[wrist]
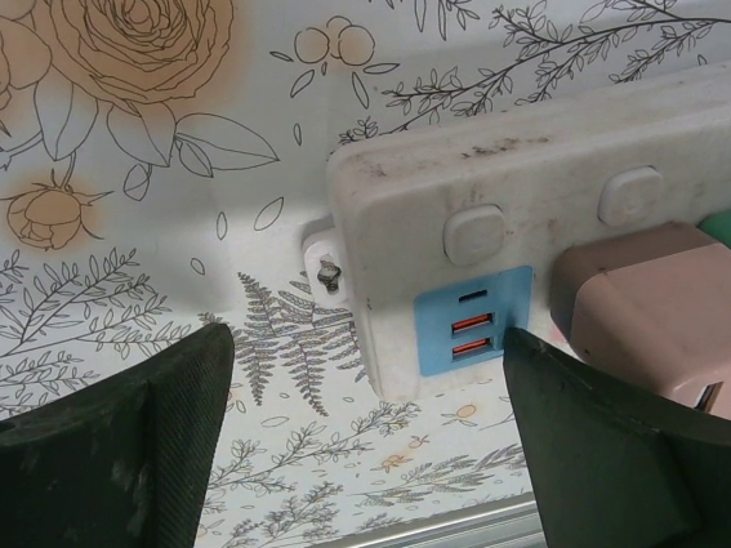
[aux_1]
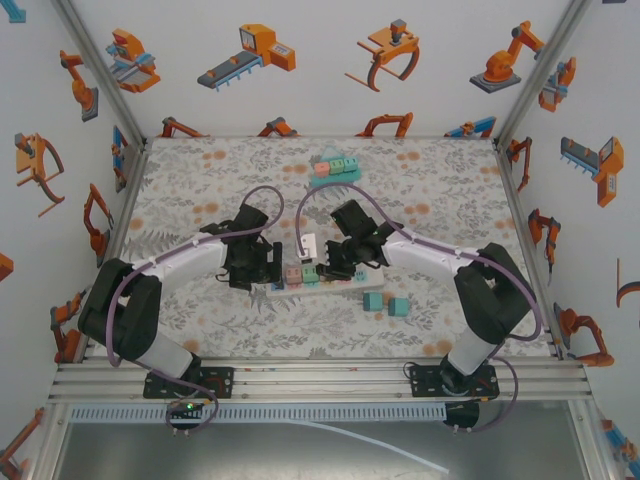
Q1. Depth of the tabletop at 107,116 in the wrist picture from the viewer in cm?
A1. 11.7

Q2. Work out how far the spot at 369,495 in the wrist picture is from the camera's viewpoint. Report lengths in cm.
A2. 24.7

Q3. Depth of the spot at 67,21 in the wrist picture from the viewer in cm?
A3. 10.4

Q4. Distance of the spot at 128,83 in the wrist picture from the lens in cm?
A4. 11.3

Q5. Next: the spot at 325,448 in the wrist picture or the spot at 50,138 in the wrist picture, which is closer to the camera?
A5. spot at 50,138 in the wrist picture

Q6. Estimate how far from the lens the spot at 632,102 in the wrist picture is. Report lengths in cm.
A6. 12.8

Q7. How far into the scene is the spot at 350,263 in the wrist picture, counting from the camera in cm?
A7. 12.3

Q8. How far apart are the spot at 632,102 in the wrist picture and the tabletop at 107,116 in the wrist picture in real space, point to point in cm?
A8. 12.9

